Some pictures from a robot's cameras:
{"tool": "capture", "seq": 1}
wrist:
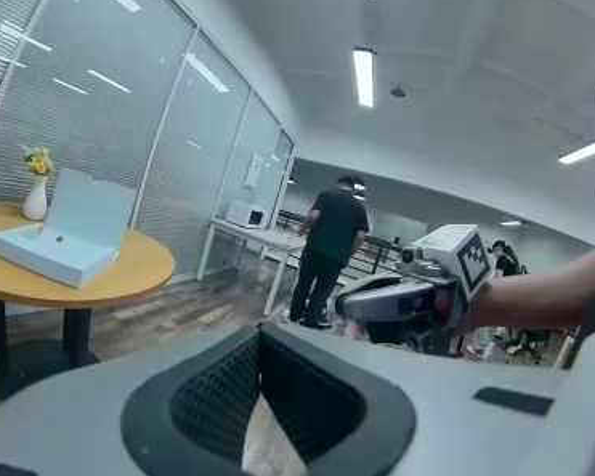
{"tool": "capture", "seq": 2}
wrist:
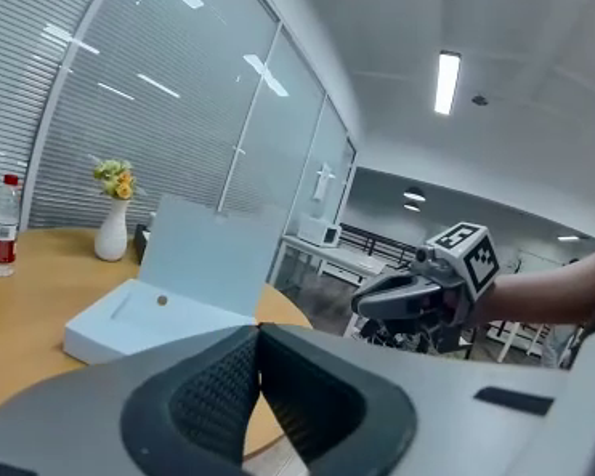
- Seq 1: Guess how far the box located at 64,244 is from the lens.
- Around 0.62 m.
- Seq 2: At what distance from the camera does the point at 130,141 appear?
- It's 0.87 m away.
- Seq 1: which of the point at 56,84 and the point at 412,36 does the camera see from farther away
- The point at 412,36, it's more distant.
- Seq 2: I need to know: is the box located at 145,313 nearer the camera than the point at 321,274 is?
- yes
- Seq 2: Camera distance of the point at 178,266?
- Roughly 0.57 m from the viewpoint.
